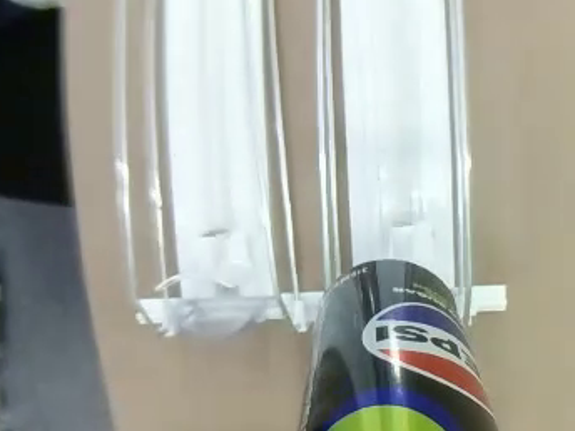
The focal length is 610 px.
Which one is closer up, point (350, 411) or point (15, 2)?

point (350, 411)

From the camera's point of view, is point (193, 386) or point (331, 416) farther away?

point (193, 386)

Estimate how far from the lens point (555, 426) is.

37.2 cm

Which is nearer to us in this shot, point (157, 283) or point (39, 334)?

point (157, 283)

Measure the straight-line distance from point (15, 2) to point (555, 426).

99.1 cm

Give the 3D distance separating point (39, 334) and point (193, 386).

119.0 cm

